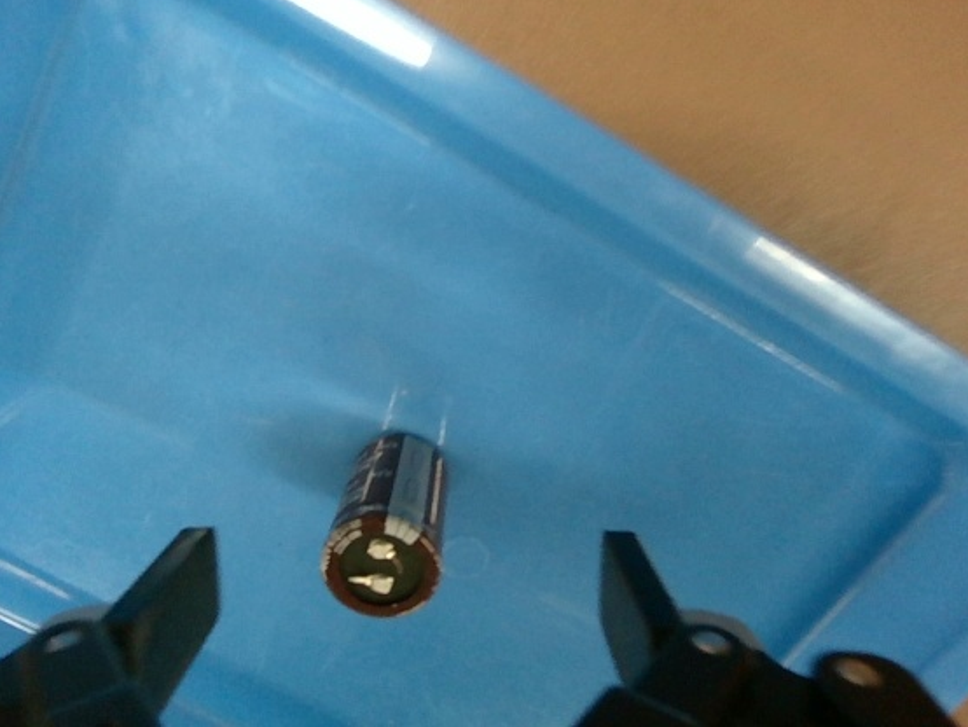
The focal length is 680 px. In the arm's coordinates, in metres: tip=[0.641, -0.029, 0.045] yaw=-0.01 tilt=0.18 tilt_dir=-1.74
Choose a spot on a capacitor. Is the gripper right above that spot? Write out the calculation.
Capacitor: pixel (390, 521)
Where the gripper would land: (410, 561)
Error right in the image ≈ -0.005 m
Error up in the image ≈ 0.010 m
Image right, in the arm's axes = (cos(yaw), sin(yaw)) = (cos(-0.01), sin(-0.01)) = (1.000, -0.010)
Image up, in the arm's axes = (-sin(yaw), cos(yaw)) = (0.010, 1.000)
Move = error right × image right + error up × image up = -0.005 × (1.000, -0.010) + 0.010 × (0.010, 1.000) = (-0.005, 0.010) m
Target = tip + move = (0.641, -0.029) + (-0.005, 0.010) = (0.636, -0.019) m
Length of the move = √((-0.005)² + 0.010²) = 0.011 m
Lined up (within 0.02 m)? 0.011 < 0.02, so yes
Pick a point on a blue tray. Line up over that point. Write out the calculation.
Blue tray: pixel (201, 238)
Where the gripper would land: (410, 561)
Error right in the image ≈ -0.062 m
Error up in the image ≈ 0.074 m
Image right, in the arm's axes = (cos(yaw), sin(yaw)) = (cos(-0.01), sin(-0.01)) = (1.000, -0.010)
Image up, in the arm's axes = (-sin(yaw), cos(yaw)) = (0.010, 1.000)
Move = error right × image right + error up × image up = -0.062 × (1.000, -0.010) + 0.074 × (0.010, 1.000) = (-0.061, 0.075) m
Target = tip + move = (0.641, -0.029) + (-0.061, 0.075) = (0.580, 0.046) m
Length of the move = √((-0.061)² + 0.075²) = 0.097 m
Lined up before the move (within 0.02 m)? 0.097 ≥ 0.02, so no
